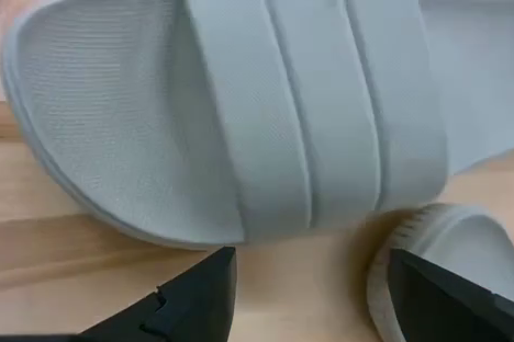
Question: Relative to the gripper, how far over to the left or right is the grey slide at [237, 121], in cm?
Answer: Left 2.3 cm.

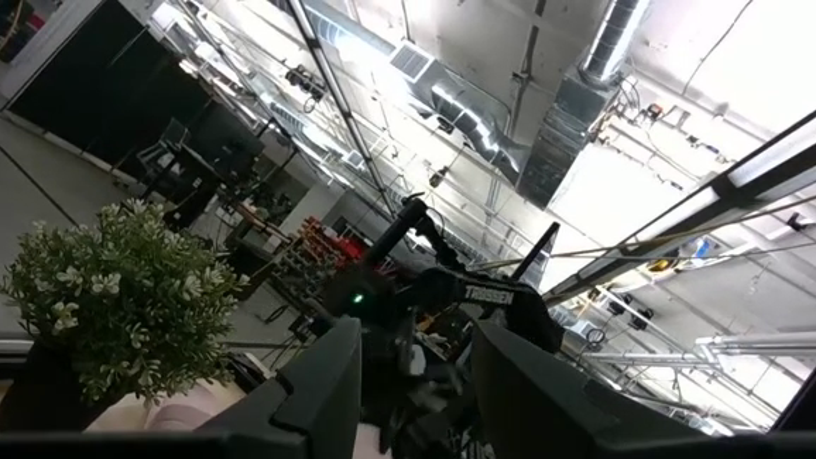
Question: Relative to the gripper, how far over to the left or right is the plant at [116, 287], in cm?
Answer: Left 20.2 cm.

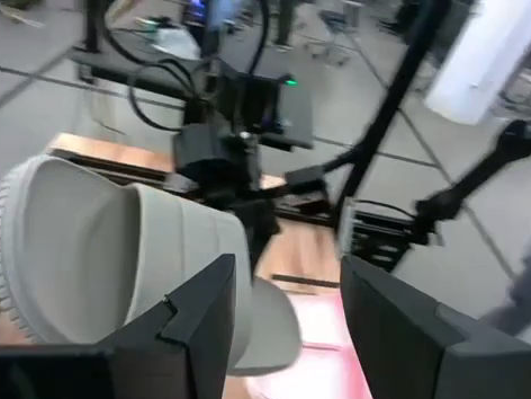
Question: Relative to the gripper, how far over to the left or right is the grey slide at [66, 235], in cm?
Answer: Left 10.1 cm.

